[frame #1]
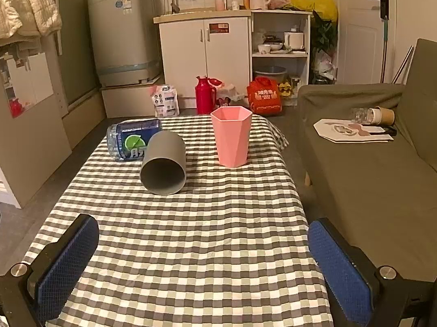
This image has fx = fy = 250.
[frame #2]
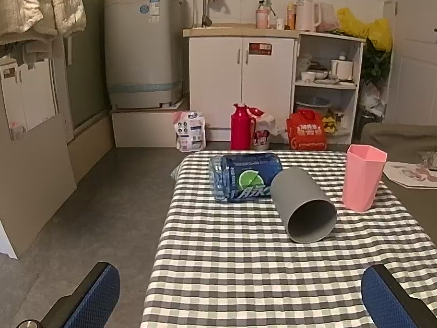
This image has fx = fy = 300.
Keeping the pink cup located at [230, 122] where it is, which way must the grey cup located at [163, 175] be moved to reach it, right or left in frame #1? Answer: right
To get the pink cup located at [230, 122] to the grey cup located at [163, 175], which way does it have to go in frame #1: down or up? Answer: down
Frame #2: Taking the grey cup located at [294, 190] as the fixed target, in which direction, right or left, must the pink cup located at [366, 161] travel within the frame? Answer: left
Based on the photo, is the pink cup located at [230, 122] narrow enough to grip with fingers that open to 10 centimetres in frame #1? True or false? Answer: true
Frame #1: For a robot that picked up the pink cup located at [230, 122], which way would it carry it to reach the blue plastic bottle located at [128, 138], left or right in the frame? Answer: left
